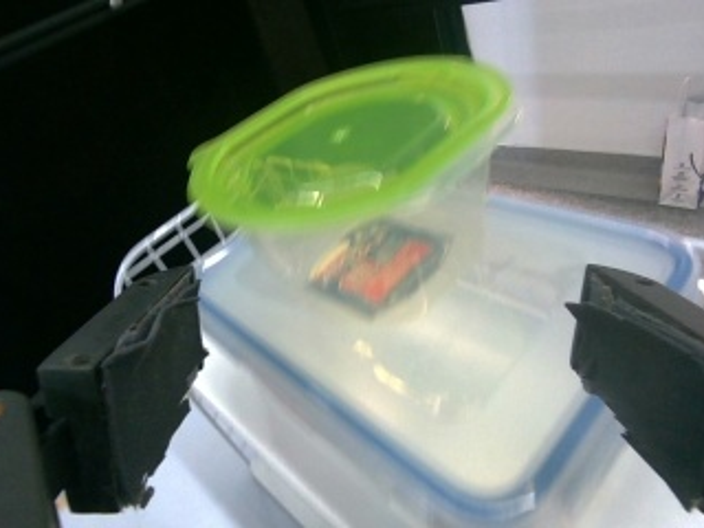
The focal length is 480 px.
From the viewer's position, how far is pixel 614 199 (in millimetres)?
1499

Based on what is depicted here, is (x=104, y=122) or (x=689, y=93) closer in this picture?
(x=104, y=122)

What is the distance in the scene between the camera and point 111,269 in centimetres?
118.2

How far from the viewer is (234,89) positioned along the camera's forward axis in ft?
4.043

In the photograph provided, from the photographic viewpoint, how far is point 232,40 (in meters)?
1.188

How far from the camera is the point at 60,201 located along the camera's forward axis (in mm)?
1053

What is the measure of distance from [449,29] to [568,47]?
46.0cm

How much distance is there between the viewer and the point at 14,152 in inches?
38.12

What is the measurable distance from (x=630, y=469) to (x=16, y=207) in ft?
3.805

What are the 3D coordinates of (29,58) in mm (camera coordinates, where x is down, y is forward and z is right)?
(-407, 930, -637)

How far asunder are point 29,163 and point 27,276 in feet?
0.827

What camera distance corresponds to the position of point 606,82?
1430 millimetres

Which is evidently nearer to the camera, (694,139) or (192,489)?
(192,489)

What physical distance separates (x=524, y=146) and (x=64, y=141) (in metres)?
1.488

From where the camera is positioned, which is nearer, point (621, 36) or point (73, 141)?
point (73, 141)

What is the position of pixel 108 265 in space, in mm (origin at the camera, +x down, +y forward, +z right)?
(3, 1176, -603)

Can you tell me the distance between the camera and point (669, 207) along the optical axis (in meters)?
1.400

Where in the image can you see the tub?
(366, 174)
